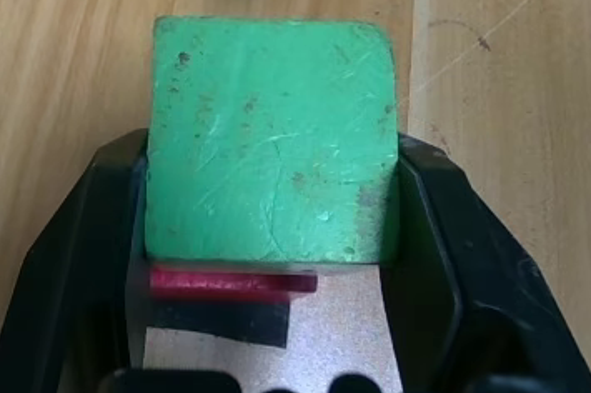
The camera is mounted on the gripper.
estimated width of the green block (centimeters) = 4
